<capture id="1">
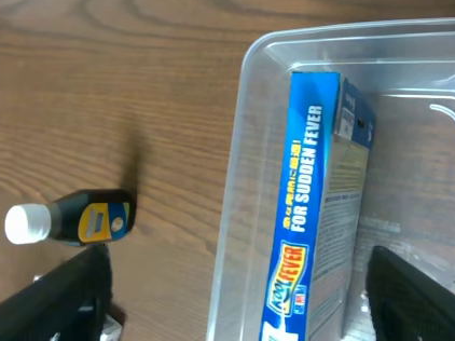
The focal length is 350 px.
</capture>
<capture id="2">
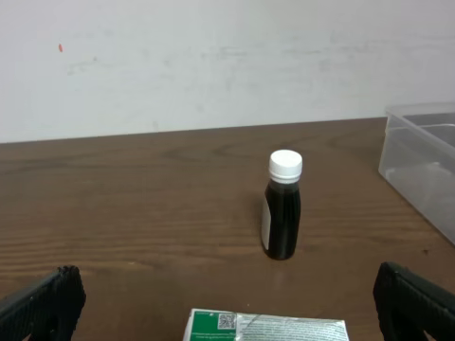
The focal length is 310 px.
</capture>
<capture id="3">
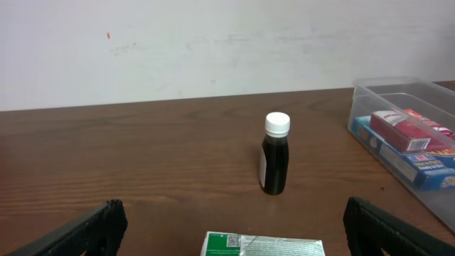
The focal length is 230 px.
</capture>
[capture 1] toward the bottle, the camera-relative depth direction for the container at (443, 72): farther
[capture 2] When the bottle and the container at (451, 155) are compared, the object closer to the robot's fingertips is the bottle.
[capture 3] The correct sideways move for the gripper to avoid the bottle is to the left.
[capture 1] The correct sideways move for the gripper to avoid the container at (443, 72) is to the left.
